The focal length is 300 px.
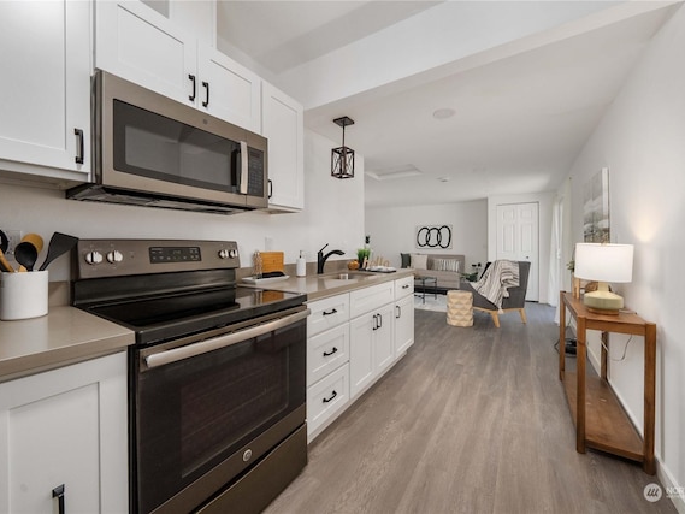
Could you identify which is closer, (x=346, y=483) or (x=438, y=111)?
(x=346, y=483)

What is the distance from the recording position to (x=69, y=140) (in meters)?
1.05

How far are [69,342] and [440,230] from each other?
825 cm

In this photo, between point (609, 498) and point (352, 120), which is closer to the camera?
point (609, 498)

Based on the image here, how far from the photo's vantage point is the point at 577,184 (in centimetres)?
372

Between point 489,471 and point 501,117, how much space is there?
2724mm

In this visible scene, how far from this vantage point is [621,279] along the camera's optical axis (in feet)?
5.56

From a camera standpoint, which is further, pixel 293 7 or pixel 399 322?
pixel 399 322

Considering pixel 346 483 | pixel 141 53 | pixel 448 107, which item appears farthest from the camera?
pixel 448 107

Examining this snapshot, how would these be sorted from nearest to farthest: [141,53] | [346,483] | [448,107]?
[141,53], [346,483], [448,107]

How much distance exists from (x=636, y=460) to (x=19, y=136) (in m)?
3.03

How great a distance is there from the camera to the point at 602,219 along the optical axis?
8.02 ft

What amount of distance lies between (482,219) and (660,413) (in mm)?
6676

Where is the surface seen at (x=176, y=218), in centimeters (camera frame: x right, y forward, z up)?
(-94, 169, 22)

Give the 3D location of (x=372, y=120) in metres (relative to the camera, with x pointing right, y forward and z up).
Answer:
(0.29, 2.77, 1.27)

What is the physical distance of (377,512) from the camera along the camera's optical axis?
131cm

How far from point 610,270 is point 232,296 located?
216cm

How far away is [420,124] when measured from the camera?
2.85 m

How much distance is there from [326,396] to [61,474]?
1236mm

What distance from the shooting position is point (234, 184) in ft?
5.09

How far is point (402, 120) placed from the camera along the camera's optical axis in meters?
2.76

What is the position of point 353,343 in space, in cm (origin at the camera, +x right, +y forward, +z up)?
(8, 207, -61)

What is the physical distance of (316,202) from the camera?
2.86 m
